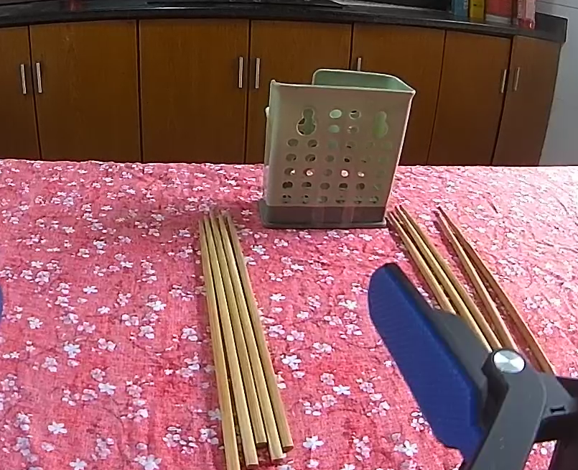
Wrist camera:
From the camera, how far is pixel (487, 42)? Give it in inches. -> Its depth is about 61.5 in.
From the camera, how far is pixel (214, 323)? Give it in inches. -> Its depth is about 11.8 in.
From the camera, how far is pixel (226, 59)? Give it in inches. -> Its depth is about 53.5 in.
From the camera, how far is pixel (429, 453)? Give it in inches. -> Its depth is about 9.0 in.
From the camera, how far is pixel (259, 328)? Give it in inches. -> Its depth is about 11.9 in.
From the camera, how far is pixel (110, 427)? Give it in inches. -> Its depth is about 8.5 in.
